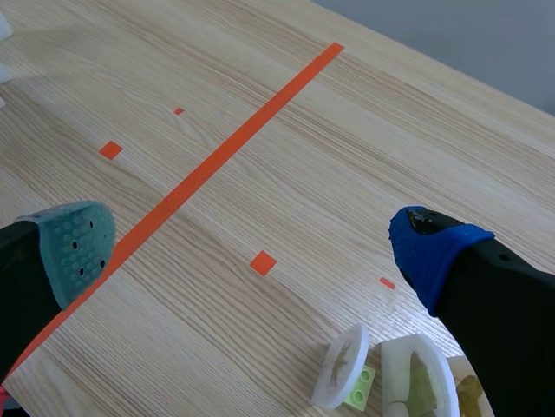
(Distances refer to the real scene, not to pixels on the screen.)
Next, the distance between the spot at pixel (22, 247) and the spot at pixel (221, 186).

Straight line: 28.9 cm.

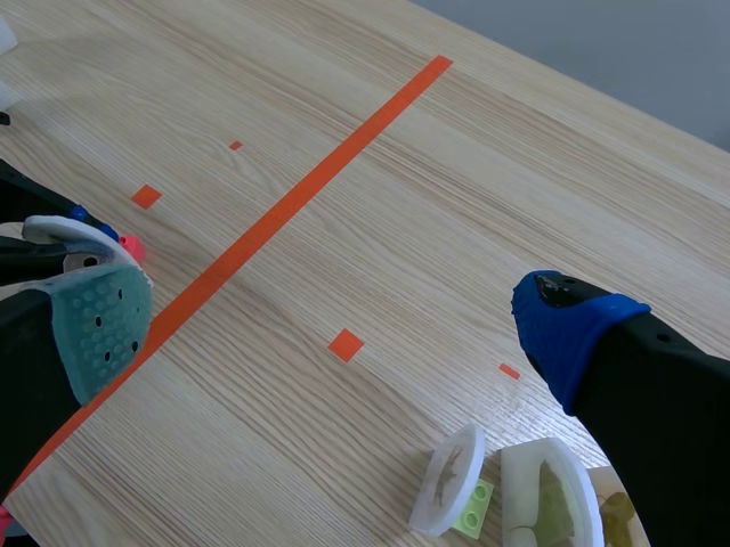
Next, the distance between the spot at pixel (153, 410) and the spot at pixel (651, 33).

Straight line: 129.5 cm.

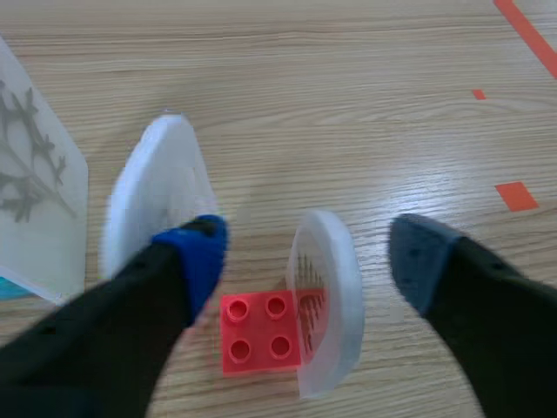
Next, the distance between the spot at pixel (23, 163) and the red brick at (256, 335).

Straight line: 11.0 cm.

